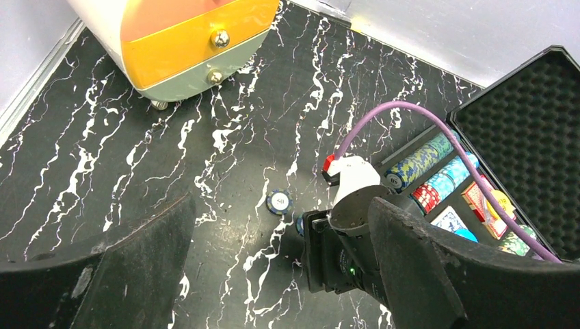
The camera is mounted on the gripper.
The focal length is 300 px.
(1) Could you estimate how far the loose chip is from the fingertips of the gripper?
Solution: 30.5 cm
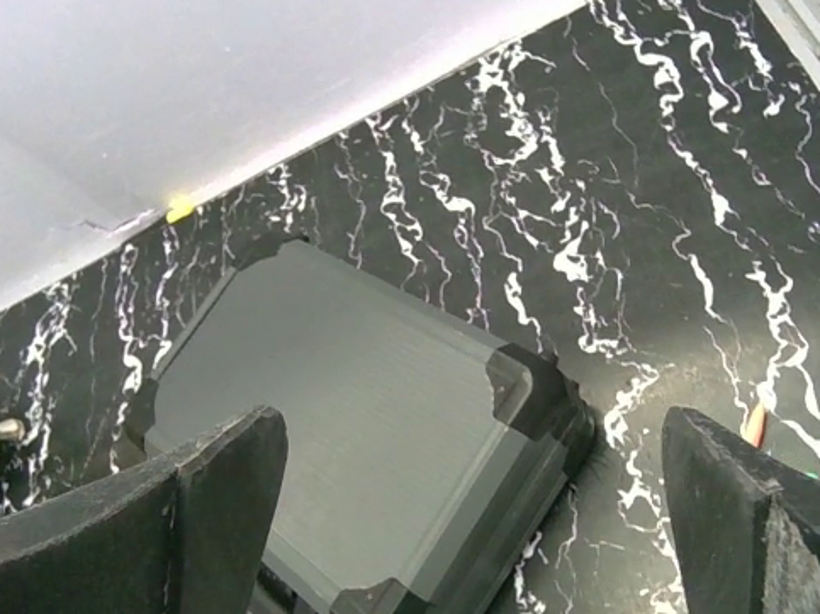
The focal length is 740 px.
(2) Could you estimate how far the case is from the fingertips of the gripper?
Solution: 37.4 cm
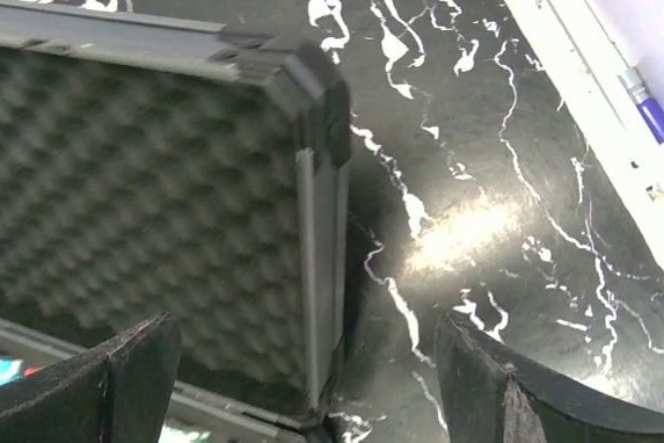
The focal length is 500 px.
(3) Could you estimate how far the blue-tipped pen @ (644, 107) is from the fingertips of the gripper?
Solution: 26.8 cm
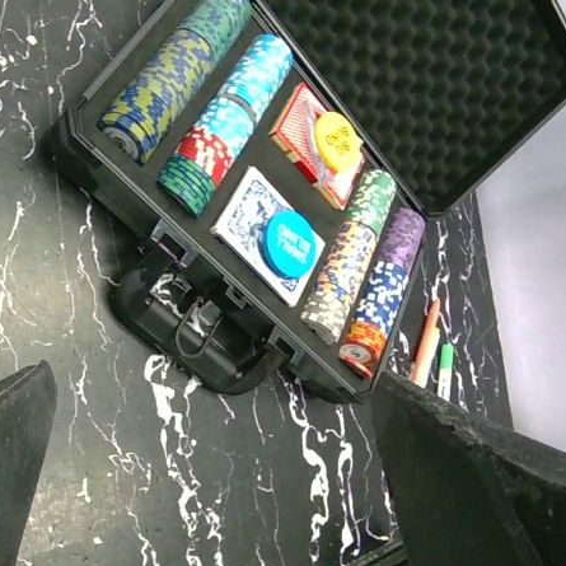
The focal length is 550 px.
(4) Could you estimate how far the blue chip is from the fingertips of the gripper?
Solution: 26.7 cm
